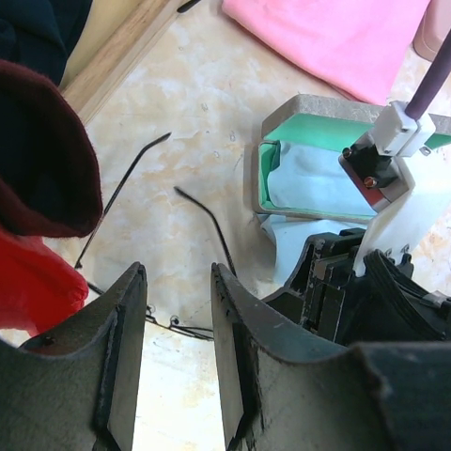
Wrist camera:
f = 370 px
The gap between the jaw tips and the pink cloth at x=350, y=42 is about 0.347 metres.
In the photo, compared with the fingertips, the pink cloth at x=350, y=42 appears higher.
